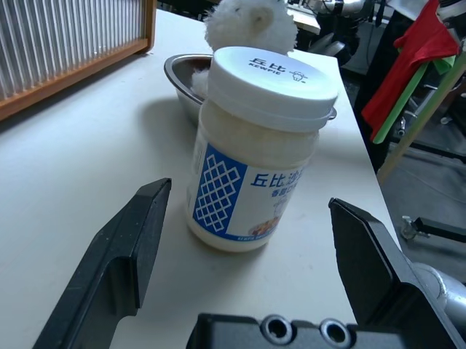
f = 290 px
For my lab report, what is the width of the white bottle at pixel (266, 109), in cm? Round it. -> 6 cm.
